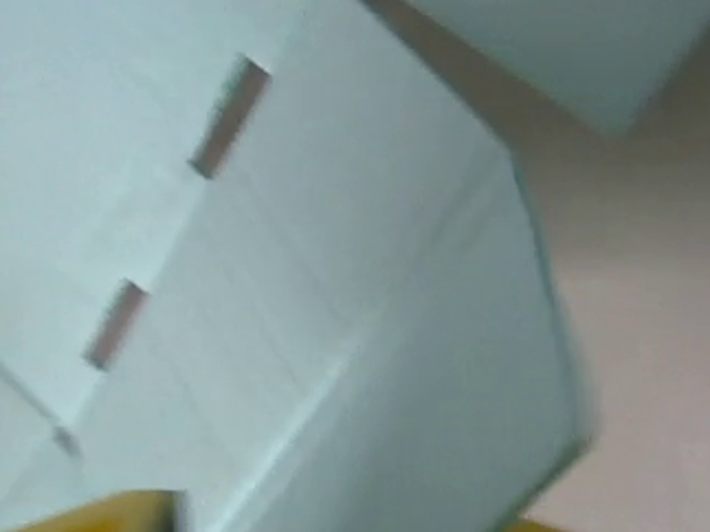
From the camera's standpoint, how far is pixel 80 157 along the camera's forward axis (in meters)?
0.147

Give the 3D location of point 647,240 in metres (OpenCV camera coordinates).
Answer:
(0.043, -0.004, 0.130)

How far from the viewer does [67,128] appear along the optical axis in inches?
5.78

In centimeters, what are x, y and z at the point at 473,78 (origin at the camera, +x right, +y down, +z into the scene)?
(2.0, -3.2, 14.6)

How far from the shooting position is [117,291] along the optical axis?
15.2cm

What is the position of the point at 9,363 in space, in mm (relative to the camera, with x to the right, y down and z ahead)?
(-67, 19, 163)

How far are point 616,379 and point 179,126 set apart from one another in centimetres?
8.2

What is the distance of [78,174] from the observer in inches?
5.84

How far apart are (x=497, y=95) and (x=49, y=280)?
0.283 ft

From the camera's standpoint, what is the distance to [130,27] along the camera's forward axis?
13.8 centimetres

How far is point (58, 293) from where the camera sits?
15.6 cm

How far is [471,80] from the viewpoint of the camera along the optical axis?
5.76 inches

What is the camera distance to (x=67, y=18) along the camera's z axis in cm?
14.2

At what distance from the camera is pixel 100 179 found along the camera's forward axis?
14.7 cm

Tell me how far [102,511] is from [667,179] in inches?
3.45

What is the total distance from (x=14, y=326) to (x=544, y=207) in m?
0.100

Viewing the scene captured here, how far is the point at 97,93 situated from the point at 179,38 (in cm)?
1.9

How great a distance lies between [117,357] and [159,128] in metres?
0.043
